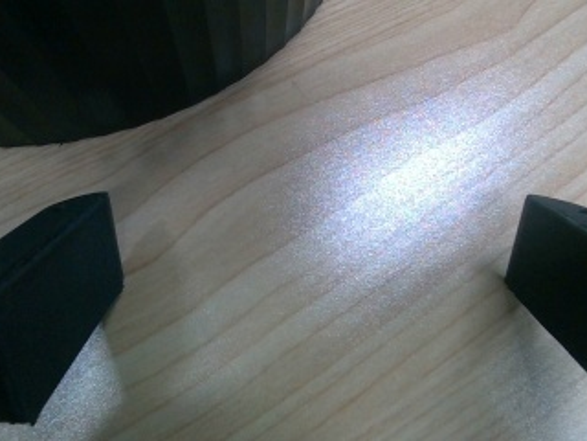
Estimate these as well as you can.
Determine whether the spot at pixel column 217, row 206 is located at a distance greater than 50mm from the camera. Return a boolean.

true

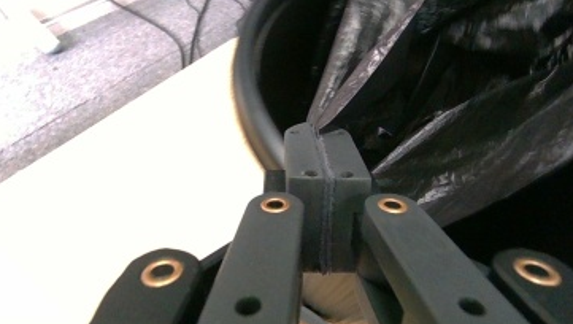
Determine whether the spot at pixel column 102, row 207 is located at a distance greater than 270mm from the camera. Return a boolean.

true

